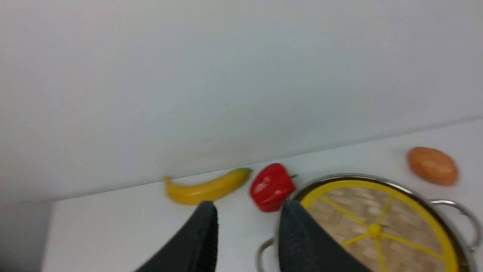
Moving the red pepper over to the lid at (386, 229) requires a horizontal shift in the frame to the right.
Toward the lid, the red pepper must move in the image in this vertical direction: down.
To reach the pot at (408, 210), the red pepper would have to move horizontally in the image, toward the right.
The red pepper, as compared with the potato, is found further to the left in the image.
